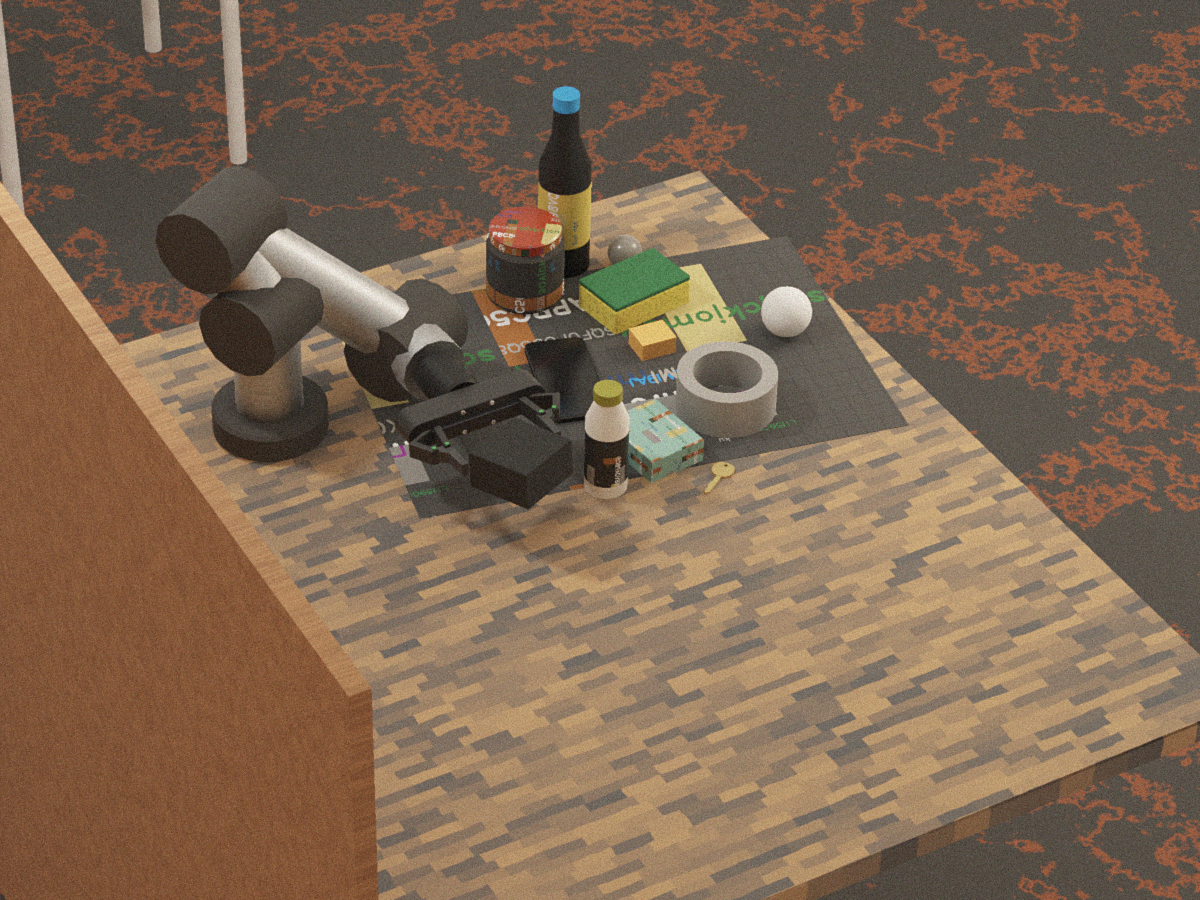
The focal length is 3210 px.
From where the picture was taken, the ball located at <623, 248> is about 3.68 metres away.
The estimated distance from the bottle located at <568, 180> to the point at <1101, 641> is 0.83 metres.
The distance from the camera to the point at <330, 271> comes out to 3.38 metres.
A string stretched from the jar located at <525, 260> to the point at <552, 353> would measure 0.11 metres.
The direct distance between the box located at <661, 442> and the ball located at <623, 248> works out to 0.35 metres.
